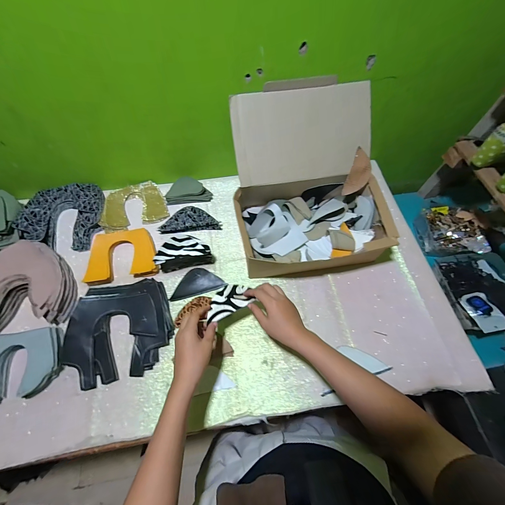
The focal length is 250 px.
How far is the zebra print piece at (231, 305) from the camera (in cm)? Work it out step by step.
Edge pixels: (206, 322), (252, 297)
Physical size ≈ 10.2 cm
Apparent size = √((252 - 206)² + (322 - 297)²) = 52 px
Depth = focal length · physical size / apparent size = 250 · 10.2 / 52 = 49.0 cm
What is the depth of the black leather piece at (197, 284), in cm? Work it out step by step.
Edge pixels: (169, 298), (225, 282)
Physical size ≈ 13.9 cm
Apparent size = √((225 - 169)² + (298 - 282)²) = 58 px
Depth = focal length · physical size / apparent size = 250 · 13.9 / 58 = 59.9 cm
